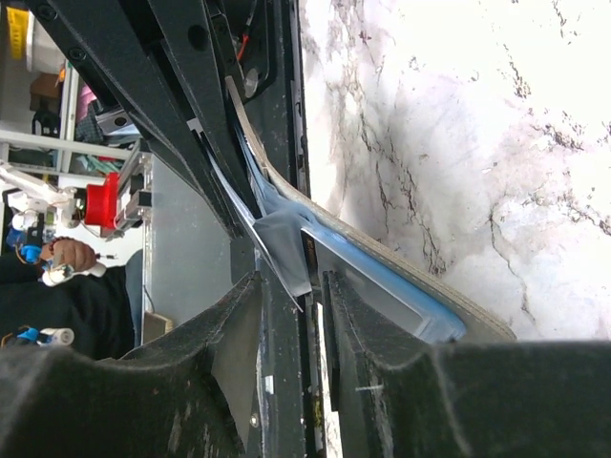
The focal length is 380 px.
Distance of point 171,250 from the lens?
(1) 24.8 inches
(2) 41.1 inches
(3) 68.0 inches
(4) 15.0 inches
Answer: (1)
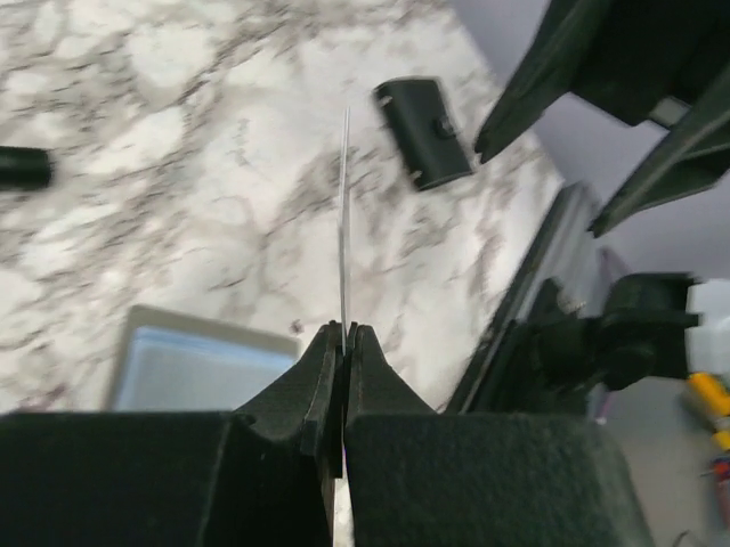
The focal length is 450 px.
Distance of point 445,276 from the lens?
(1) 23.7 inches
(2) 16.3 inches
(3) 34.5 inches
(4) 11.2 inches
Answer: (2)
